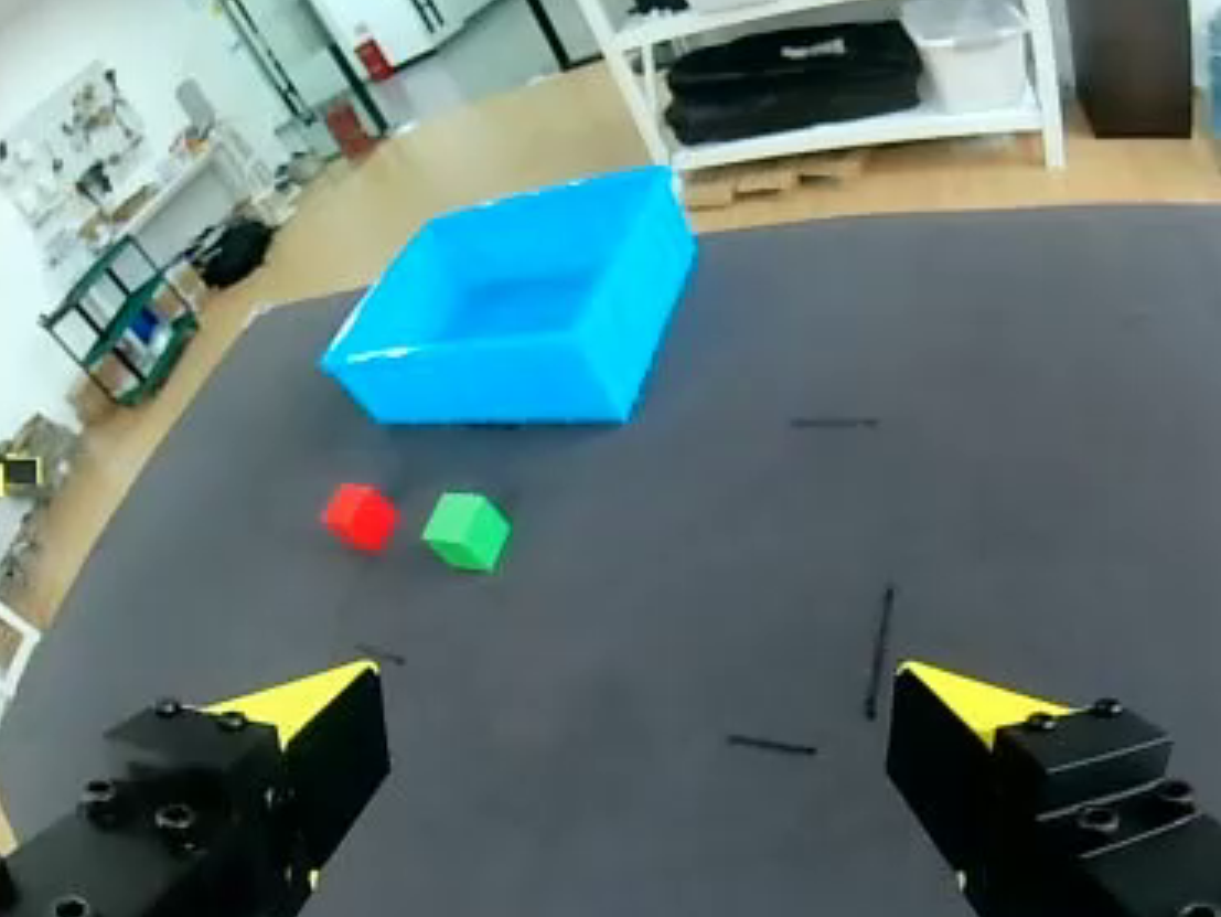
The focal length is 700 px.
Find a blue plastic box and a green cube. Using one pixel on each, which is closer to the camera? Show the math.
Blue plastic box: pixel (521, 302), depth ≈ 53.0 cm
Green cube: pixel (464, 534), depth ≈ 35.4 cm
Depths: 35.4 < 53.0
Closer to the camera: green cube
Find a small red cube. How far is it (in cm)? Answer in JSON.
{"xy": [359, 521], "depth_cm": 40.4}
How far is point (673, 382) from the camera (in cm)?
41.1
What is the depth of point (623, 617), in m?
0.317
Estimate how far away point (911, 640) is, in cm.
25.9
